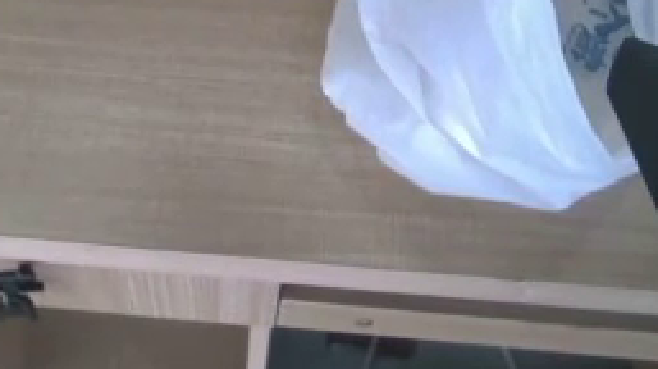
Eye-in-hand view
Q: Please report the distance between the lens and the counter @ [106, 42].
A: about 47.3 centimetres
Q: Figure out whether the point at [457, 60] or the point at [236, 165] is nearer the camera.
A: the point at [457, 60]
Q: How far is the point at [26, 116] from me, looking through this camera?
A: about 44.3 centimetres
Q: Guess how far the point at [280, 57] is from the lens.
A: about 48.4 centimetres
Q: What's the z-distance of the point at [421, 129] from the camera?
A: about 41.2 centimetres
